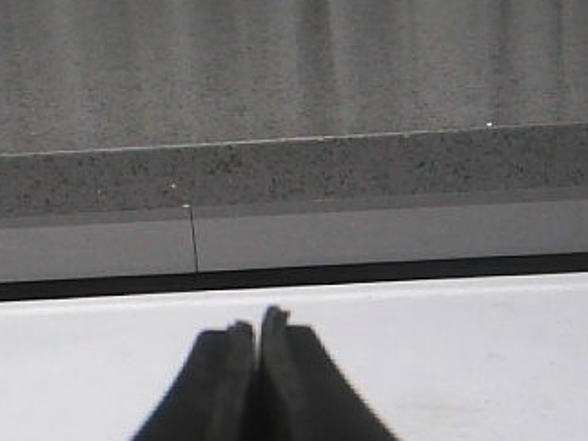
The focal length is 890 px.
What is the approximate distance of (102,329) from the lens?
1.678 ft

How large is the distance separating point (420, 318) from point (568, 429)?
0.370ft

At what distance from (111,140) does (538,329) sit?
261 millimetres

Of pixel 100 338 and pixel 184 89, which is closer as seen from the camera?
pixel 100 338

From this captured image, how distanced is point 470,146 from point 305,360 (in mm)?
419

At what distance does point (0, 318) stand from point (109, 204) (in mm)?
95

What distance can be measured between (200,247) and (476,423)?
0.20m

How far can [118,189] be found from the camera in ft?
1.69

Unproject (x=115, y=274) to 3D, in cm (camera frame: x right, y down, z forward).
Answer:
(-11.1, 3.4, 55.0)

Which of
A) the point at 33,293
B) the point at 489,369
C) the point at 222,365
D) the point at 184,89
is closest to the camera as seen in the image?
the point at 222,365

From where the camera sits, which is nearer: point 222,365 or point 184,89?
point 222,365

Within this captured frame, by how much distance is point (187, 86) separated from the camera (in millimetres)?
616

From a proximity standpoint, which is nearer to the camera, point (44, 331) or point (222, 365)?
point (222, 365)

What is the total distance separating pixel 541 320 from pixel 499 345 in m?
0.04

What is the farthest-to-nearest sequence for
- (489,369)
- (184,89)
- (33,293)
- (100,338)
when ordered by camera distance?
(184,89) → (33,293) → (100,338) → (489,369)

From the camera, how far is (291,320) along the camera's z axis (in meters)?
0.51

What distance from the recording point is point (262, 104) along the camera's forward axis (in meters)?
0.57

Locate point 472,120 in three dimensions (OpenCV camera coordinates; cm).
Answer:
(10.2, -5.7, 51.4)

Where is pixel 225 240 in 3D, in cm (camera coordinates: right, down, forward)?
(-4.1, 1.2, 54.1)

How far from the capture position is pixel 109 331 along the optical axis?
50.9cm

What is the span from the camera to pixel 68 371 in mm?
475

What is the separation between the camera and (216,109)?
561 millimetres

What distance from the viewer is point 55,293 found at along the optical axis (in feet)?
1.81
